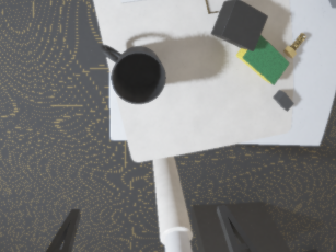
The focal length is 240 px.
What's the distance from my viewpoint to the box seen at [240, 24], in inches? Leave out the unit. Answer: 14.3
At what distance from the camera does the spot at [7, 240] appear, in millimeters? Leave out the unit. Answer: 1718
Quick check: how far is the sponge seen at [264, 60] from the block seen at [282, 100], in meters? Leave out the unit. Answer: 0.105
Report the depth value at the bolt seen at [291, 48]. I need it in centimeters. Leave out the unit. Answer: 43.0
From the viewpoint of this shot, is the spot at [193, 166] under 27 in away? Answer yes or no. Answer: No.
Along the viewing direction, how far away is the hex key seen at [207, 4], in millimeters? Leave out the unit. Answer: 401
